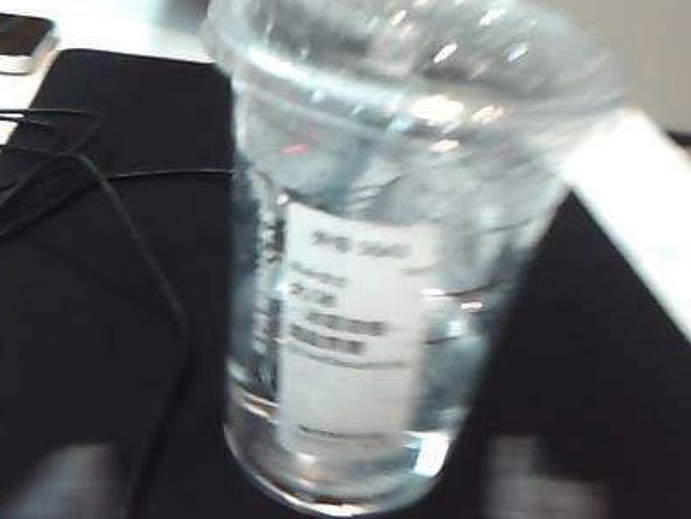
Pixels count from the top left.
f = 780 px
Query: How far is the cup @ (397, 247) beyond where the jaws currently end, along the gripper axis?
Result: 6cm
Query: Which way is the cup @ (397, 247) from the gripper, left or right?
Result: Right
